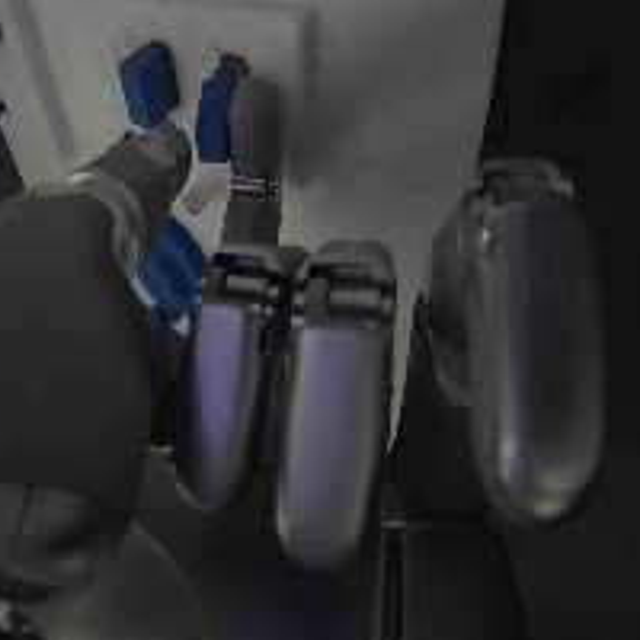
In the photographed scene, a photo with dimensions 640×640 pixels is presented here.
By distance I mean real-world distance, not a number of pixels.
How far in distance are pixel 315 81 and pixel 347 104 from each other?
1.2 centimetres

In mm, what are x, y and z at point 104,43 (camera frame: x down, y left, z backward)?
(-94, 87, -150)

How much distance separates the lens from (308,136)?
135 mm

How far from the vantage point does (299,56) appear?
116 mm

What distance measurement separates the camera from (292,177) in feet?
0.475

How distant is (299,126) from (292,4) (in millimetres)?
30

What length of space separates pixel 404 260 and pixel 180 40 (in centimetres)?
10.0

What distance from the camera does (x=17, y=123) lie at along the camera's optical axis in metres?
0.234

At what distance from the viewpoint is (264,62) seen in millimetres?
121

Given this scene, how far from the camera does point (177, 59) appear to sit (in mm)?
136

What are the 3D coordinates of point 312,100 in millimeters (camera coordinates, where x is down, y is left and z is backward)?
(-54, 1, -129)

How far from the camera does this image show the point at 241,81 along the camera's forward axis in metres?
0.119

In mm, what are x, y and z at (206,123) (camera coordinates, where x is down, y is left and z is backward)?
(-48, 33, -122)

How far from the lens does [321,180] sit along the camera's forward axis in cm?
15.2

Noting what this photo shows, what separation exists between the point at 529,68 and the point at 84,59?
0.634 feet

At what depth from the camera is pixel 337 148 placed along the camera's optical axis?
14.0cm

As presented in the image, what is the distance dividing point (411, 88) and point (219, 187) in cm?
9.4
